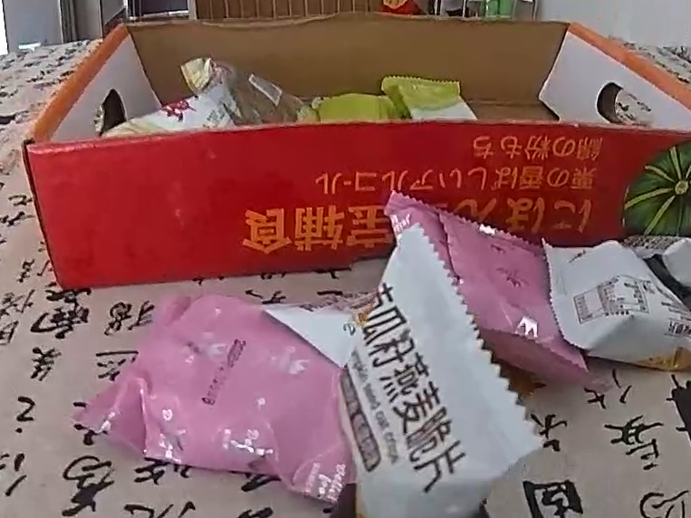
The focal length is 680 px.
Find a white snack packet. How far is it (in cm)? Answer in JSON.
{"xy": [612, 307], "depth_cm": 23.2}
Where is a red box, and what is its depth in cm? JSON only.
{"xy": [260, 196], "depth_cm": 25.9}
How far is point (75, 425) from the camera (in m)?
0.208
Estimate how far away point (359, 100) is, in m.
0.390
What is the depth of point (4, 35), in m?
2.188
